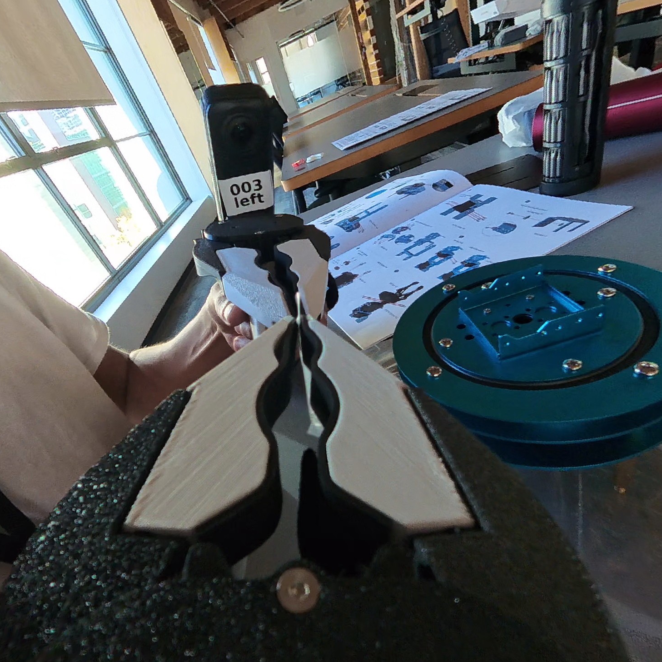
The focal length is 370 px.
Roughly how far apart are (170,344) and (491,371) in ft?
1.068

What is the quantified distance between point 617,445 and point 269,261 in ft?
0.692

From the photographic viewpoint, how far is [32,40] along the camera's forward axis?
2301mm

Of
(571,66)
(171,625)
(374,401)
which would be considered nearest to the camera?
(171,625)

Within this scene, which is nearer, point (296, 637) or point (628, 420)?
point (296, 637)

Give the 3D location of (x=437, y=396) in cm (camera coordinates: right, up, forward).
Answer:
(4.4, -2.8, 15.5)

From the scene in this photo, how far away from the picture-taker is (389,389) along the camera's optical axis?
0.312 ft

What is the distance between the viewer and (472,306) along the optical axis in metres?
0.195

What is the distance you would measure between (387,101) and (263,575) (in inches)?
79.05

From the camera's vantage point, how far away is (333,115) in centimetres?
228.0

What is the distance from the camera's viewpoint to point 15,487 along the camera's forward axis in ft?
0.777

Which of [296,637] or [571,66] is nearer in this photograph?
[296,637]

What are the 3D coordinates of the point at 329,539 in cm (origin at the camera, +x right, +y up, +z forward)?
(-0.1, -11.4, 19.2)

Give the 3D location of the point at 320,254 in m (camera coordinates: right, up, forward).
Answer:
(-0.008, 0.046, 0.230)

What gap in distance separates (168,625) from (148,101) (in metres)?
5.329

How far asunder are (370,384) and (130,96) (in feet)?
17.559

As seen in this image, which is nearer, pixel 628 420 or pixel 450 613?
pixel 450 613

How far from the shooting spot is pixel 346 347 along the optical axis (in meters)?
0.112

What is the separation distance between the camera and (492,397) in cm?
14.6

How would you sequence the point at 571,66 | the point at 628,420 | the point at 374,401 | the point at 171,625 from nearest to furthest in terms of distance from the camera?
the point at 171,625 → the point at 374,401 → the point at 628,420 → the point at 571,66

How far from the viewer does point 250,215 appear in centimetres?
29.0

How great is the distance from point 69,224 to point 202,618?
10.115 ft

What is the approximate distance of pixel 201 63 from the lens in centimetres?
515.6
